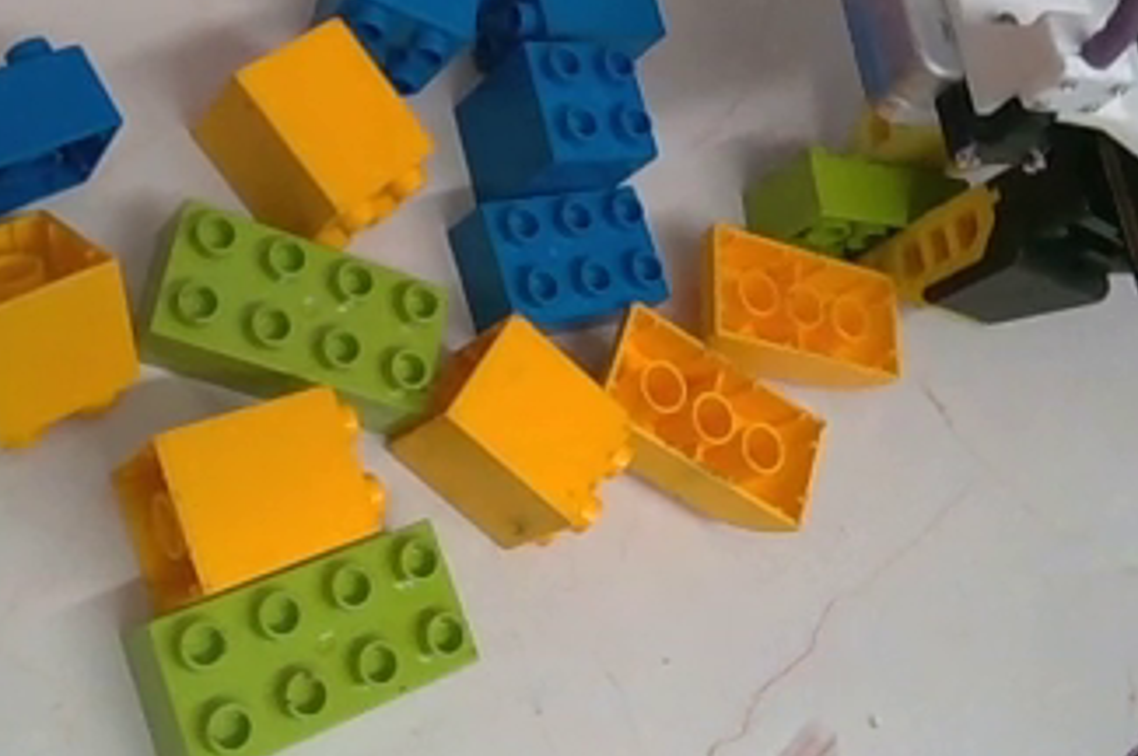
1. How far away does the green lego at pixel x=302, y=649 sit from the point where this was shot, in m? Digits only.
0.268
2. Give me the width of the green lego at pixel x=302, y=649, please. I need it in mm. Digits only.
31
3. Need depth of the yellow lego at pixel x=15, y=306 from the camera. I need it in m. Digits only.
0.253
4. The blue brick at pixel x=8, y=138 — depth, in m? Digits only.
0.263
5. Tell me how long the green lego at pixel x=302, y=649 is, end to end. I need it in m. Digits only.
0.064
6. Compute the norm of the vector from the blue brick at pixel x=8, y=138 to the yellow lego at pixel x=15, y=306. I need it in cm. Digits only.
3.4
